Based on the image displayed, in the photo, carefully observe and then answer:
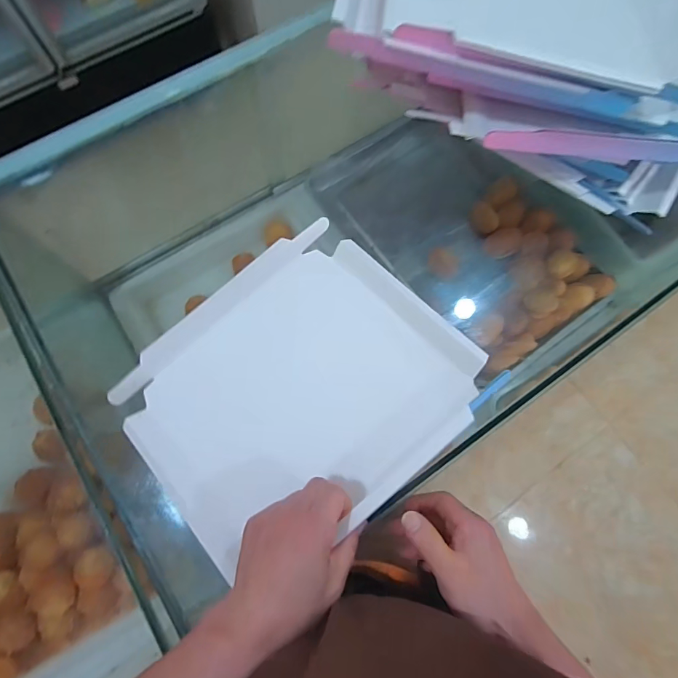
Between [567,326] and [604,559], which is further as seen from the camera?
[604,559]

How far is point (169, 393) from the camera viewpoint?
465mm

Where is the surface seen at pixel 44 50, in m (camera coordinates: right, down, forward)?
(-0.972, -0.950, 1.396)

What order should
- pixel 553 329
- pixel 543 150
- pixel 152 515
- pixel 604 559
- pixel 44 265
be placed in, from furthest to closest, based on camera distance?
pixel 604 559 > pixel 553 329 > pixel 44 265 > pixel 543 150 > pixel 152 515

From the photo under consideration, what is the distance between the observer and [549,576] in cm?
134.8

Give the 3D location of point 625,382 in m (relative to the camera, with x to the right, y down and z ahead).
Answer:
(1.030, 0.156, 1.524)

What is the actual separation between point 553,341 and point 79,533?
87.2 cm

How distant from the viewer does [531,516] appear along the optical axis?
1.44 meters

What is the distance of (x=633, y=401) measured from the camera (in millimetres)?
1520

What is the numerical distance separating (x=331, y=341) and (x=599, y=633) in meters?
1.40

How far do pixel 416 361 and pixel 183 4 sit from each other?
180.3 cm

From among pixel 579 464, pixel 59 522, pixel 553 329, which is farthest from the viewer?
pixel 579 464

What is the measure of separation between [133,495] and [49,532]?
299 mm

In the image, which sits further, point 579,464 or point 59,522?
point 579,464

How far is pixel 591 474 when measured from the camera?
1.46 m

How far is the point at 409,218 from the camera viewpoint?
3.169 feet

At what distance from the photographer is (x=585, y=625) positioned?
50.28 inches

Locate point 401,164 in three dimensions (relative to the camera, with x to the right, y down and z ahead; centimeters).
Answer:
(14.4, -40.5, 98.4)

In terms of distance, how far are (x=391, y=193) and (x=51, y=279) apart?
713 millimetres

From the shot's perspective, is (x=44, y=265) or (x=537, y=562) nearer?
(x=44, y=265)

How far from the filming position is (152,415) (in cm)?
45.5

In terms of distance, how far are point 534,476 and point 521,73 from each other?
132.4cm

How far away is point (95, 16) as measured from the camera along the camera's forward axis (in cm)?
147.7
